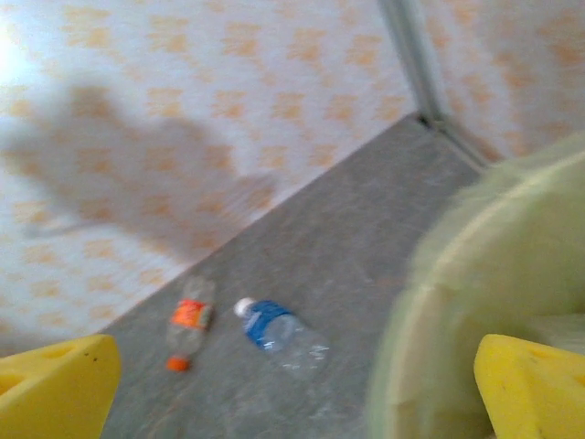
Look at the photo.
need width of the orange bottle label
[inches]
Maybe 2.3in.
